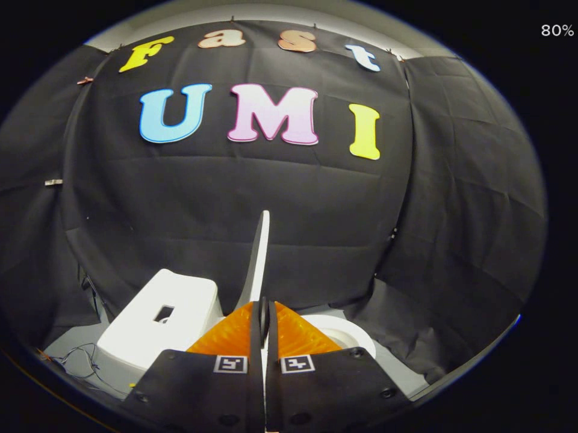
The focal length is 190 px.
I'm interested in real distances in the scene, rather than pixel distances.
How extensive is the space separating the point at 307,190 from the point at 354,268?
60.3 cm

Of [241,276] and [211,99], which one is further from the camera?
[241,276]

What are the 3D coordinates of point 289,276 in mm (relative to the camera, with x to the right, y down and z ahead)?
(7, 363, 984)

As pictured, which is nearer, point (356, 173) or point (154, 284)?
point (154, 284)

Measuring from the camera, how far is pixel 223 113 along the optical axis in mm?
672

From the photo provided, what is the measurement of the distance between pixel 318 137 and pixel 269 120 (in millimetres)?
222

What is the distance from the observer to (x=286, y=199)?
0.83m

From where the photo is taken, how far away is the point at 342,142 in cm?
78.3

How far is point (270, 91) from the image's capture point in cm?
67.0

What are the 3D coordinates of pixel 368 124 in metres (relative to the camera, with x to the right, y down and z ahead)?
(0.394, -0.499, 0.764)

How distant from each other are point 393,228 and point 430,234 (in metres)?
0.24

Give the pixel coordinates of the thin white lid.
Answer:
(260,258)

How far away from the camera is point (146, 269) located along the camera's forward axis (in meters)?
0.81

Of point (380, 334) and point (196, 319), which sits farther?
point (380, 334)

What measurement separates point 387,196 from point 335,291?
28.19 inches

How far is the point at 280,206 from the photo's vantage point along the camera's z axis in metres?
0.84

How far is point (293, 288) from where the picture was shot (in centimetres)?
102.4

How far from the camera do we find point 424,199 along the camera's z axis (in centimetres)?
80.1
